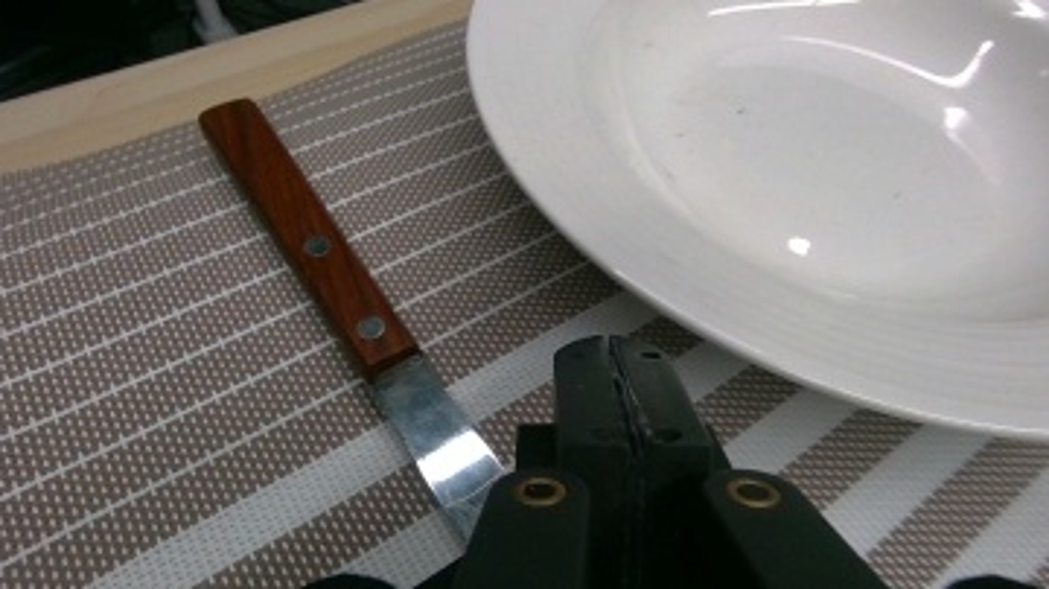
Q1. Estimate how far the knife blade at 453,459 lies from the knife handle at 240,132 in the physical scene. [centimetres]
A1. 11 centimetres.

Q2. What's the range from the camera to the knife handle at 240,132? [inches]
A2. 6 inches.

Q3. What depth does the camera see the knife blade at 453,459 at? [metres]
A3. 0.13 metres.

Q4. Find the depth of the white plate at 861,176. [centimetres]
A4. 18 centimetres.

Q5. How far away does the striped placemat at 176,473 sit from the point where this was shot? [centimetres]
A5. 12 centimetres.

